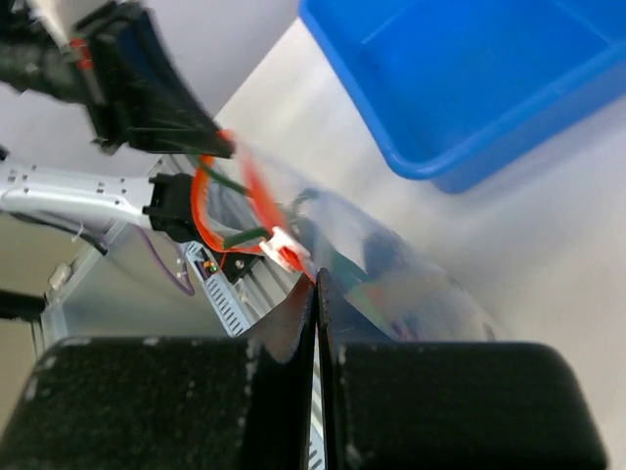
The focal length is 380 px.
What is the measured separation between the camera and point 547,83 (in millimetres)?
457

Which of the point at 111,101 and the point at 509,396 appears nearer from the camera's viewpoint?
the point at 509,396

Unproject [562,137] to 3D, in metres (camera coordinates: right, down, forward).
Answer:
(0.277, -0.113, 0.427)

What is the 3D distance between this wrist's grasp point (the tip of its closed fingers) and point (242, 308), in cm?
45.8

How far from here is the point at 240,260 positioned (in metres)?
0.615

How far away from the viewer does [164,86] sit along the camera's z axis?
0.296 meters

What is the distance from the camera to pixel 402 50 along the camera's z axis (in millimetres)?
590

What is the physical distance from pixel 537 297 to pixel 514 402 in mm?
415

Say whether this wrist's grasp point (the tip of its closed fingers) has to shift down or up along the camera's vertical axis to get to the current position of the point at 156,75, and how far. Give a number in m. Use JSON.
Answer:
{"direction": "up", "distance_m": 0.141}

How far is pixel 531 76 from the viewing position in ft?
1.539

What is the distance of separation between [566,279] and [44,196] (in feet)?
2.067

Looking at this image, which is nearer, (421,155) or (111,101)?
(111,101)

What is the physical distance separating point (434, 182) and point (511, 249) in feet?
0.396

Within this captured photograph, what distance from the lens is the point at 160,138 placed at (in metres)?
0.325

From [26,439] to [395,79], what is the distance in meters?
0.619

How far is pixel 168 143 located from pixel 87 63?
86 millimetres

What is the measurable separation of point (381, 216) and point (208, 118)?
27.4 cm

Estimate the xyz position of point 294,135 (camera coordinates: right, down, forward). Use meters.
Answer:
(-0.039, -0.174, 0.654)

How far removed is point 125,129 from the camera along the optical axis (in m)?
0.310

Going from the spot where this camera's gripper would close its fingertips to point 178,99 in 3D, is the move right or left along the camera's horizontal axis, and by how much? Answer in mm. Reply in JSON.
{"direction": "left", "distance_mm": 109}

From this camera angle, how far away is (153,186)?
21.28 inches

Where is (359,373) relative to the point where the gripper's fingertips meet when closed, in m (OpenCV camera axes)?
(0.005, -0.004, -0.114)

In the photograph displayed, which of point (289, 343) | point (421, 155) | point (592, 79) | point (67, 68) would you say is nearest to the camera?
point (289, 343)

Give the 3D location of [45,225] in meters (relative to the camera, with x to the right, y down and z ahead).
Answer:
(-0.556, -0.024, 0.773)

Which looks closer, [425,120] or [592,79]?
[592,79]

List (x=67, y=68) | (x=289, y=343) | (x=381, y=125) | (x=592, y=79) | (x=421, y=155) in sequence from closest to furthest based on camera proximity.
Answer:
1. (x=289, y=343)
2. (x=67, y=68)
3. (x=592, y=79)
4. (x=381, y=125)
5. (x=421, y=155)

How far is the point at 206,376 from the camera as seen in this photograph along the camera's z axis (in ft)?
0.109
